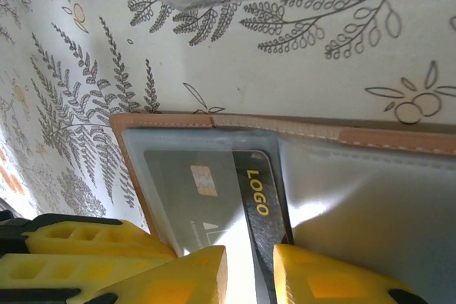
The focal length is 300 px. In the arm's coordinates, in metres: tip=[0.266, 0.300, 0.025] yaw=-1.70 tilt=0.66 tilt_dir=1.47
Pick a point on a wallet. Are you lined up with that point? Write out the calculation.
Wallet: pixel (392, 202)
Going straight down, the gripper lands at: (264, 245)
Error right in the image ~ 0.033 m
Error up in the image ~ 0.032 m
Image right, in the arm's axes = (cos(yaw), sin(yaw)) = (cos(-1.70), sin(-1.70)) = (-0.129, -0.992)
Image up, in the arm's axes = (-sin(yaw), cos(yaw)) = (0.992, -0.129)
Move = error right * image right + error up * image up = 0.033 * (-0.129, -0.992) + 0.032 * (0.992, -0.129) = (0.027, -0.037) m
New position = tip + move = (0.266, 0.300) + (0.027, -0.037) = (0.293, 0.263) m
Distance to move = sqrt(0.027**2 + (-0.037)**2) = 0.046 m
Lined up (within 0.02 m)? 0.046 >= 0.02, so no
